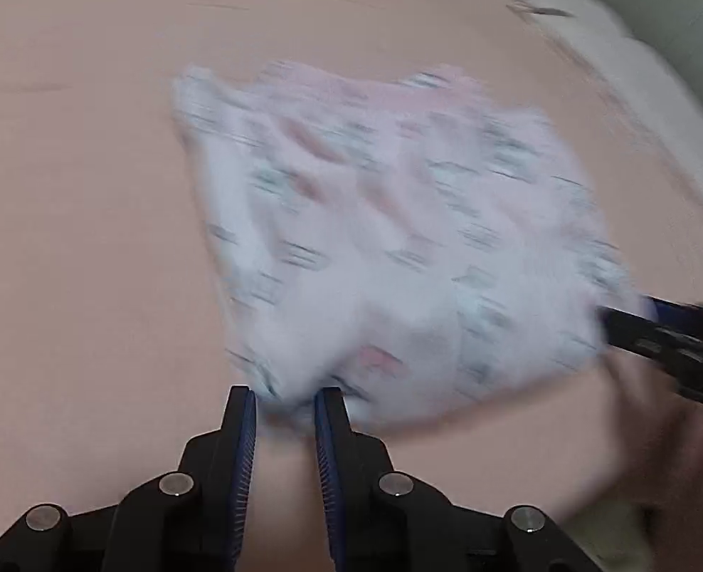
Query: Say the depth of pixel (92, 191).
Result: 6.3 inches
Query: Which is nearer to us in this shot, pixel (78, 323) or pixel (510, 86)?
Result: pixel (78, 323)
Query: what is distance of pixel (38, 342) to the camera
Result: 4.8 inches
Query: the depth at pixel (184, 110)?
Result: 7.8 inches
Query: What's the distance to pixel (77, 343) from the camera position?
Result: 5.1 inches
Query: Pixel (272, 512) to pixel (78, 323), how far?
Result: 3.7 inches
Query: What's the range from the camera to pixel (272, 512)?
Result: 5.3 inches
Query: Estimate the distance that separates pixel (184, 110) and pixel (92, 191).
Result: 2.6 inches
